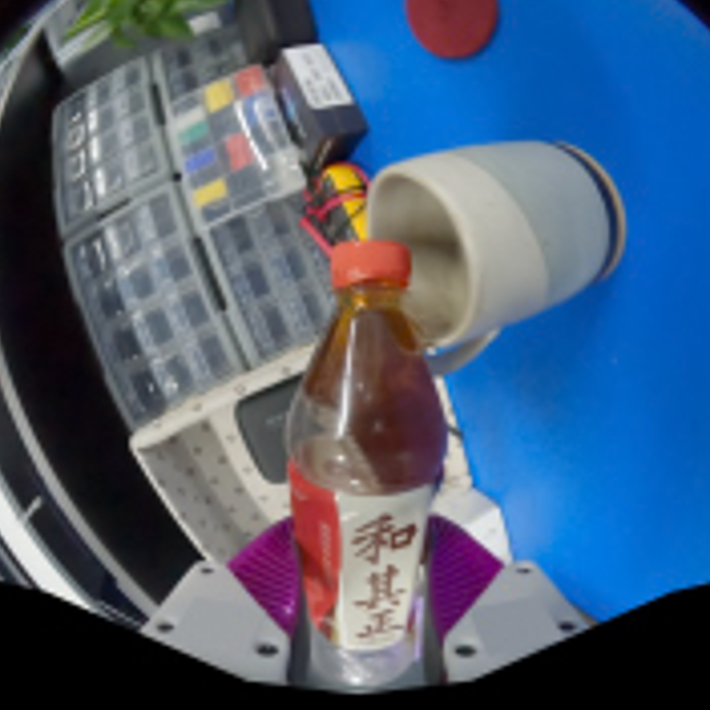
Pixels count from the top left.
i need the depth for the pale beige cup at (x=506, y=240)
0.10 meters
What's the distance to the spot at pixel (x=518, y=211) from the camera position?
0.10 meters
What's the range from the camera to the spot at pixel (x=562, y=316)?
0.19 meters
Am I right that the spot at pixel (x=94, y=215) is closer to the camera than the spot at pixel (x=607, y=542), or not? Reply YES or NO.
NO
